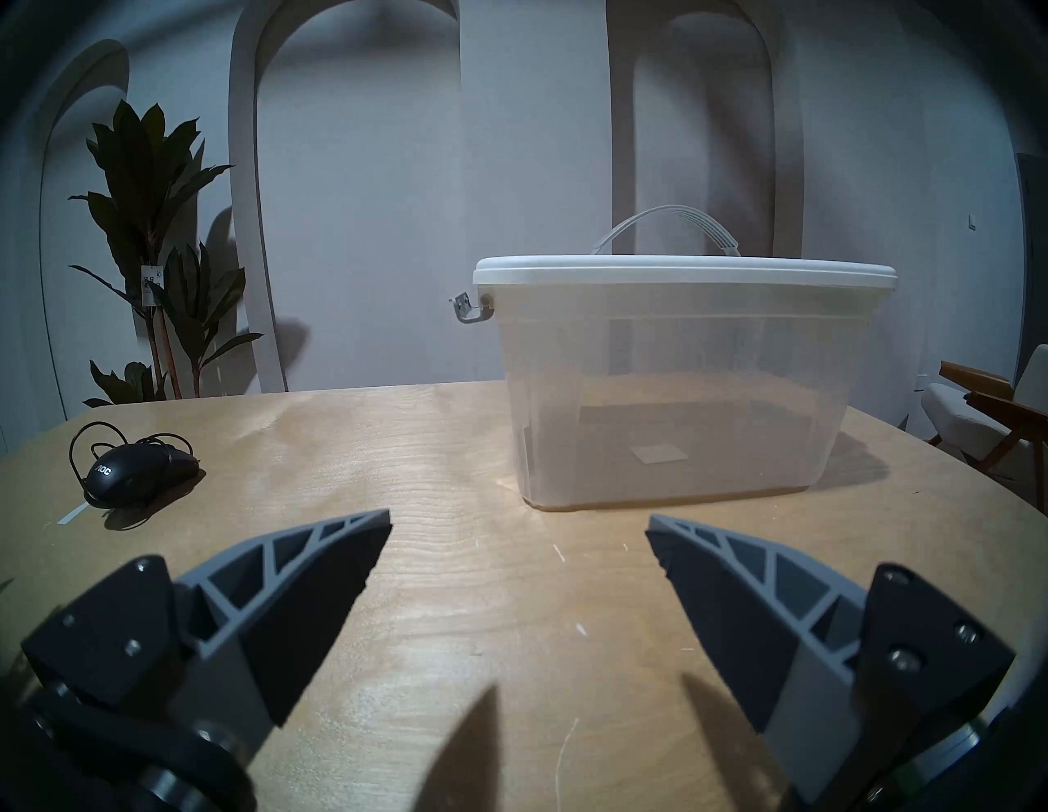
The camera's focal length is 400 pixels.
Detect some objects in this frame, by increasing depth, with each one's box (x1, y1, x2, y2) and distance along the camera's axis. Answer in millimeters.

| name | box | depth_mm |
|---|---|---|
| clear plastic storage box | [474, 255, 896, 509] | 254 |
| green potted plant | [84, 361, 166, 408] | 1124 |
| green potted plant | [147, 243, 262, 397] | 1149 |

